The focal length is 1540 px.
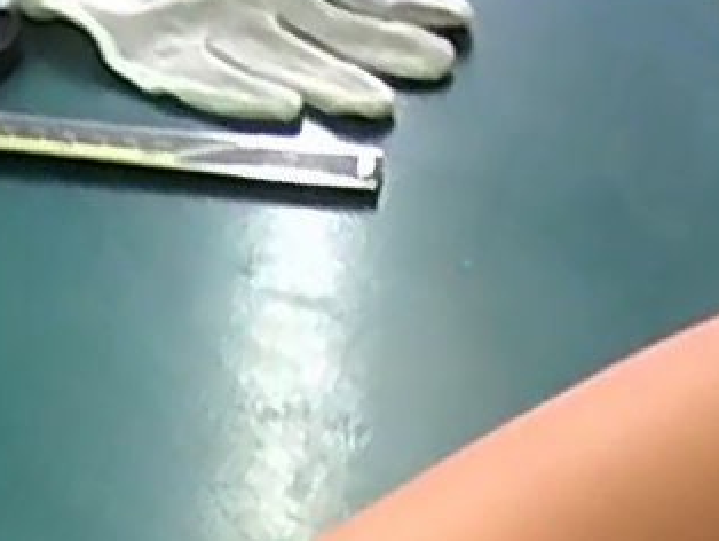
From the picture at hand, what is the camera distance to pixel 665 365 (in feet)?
0.976

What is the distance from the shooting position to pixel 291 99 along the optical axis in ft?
1.559

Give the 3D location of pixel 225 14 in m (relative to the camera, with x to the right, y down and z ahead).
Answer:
(-0.044, -0.083, 0.499)

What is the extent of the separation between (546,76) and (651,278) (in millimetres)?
80

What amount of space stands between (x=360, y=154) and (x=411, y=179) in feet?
0.058

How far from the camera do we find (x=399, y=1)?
1.663 feet

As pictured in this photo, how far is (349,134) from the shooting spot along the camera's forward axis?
18.61 inches

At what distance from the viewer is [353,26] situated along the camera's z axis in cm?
49.8

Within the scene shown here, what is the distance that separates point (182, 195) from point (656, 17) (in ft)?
0.543

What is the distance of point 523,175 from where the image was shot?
1.582 ft

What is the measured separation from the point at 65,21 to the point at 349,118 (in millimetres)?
101

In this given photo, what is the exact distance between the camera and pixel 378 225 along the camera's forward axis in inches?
17.83

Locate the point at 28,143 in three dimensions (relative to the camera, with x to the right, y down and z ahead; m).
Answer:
(-0.101, -0.039, 0.463)

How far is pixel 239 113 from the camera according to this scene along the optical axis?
0.481 m

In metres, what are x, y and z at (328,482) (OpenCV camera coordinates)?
(-0.008, 0.052, 0.379)

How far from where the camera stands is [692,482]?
0.270 m

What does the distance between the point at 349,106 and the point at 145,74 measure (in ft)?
0.222
